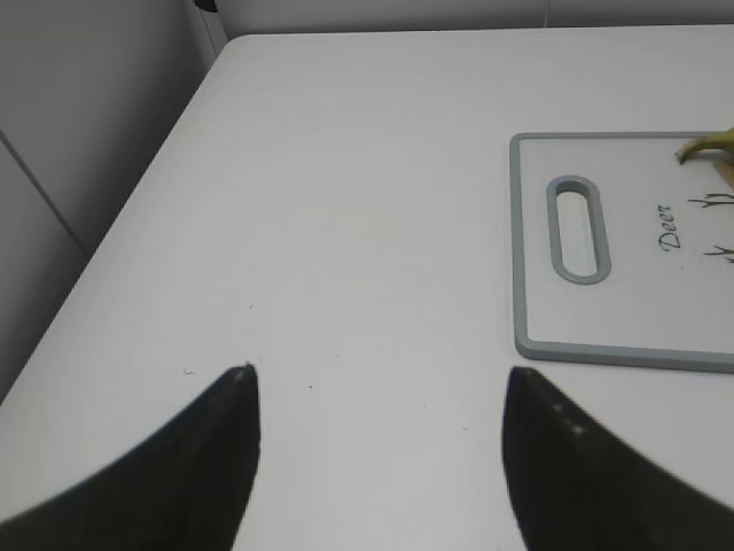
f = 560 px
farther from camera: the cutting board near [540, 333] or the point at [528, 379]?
It's the cutting board near [540, 333].

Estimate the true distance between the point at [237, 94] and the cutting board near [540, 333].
They're about 430 mm apart.

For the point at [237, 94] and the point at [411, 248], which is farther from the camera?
My answer is the point at [237, 94].

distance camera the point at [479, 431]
The camera is 349 mm from the point at [479, 431].

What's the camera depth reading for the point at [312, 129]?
The camera is 573 mm from the point at [312, 129].

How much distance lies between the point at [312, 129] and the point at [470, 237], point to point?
Around 218 mm.

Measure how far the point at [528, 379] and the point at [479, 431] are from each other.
Roughly 256 mm.

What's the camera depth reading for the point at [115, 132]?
About 587 mm from the camera.

